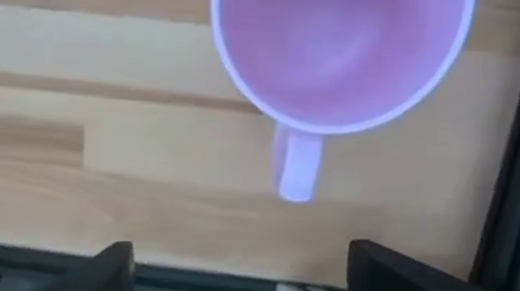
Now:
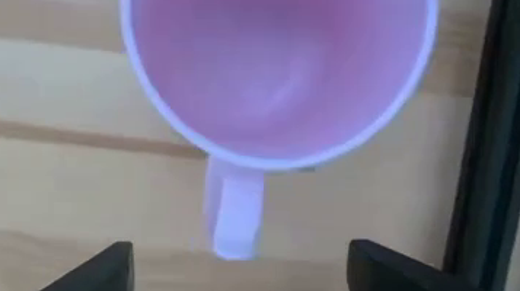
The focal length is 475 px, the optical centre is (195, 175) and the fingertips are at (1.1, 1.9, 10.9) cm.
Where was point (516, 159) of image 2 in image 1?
out of view
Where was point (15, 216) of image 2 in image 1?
[119, 161]
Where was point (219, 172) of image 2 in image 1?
[287, 130]
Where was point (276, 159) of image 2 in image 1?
[328, 125]
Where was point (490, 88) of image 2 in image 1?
out of view
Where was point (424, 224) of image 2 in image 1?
[473, 174]
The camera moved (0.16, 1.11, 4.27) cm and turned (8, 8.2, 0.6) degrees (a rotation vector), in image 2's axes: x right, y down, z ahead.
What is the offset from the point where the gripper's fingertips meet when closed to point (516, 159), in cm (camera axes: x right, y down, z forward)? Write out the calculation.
Same point in image 1: out of view, so can't triangulate
Estimated depth ~ 21.1 cm
Right of the camera ~ 14.5 cm
Down from the camera ~ -0.8 cm
From the fingertips = (right, down, depth) - fingertips = (14.5, -0.8, 21.1) - (1.1, 1.9, 10.9) = (13.4, -2.7, 10.2) cm
Would closing now pinch that exact spot? no
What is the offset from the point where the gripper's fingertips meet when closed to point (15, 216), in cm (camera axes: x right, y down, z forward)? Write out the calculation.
Same point in image 1: (119, 161)
Lens distortion: small
Corrected for the turn = (119, 161) rotated by (-8, -8.2, -0.6) degrees = (47, 230)
Parallax in x = 47 - 15 = 32 px
Pixels from centre = 47 - 195 = -148 px
Depth = (focal length * move right - pixels from centre * move ahead) / parallax = (475 * 0.16 - (-148) * 4.27) / 32 = (76 - (-631.96)) / 32 = 707.96 / 32 = 22.1 cm
Right of the camera = (x - centre x) * depth / focal length = (15 - 195) * 22.1 / 475 = -8.4 cm
Down from the camera = (y - centre y) * depth / focal length = (216 - 175) * 22.1 / 475 = 1.9 cm
From the fingertips = (right, down, depth) - fingertips = (-8.4, 1.9, 22.1) - (1.1, 1.9, 10.9) = (-9.5, 0.0, 11.2) cm
Would closing now pinch that exact spot? no
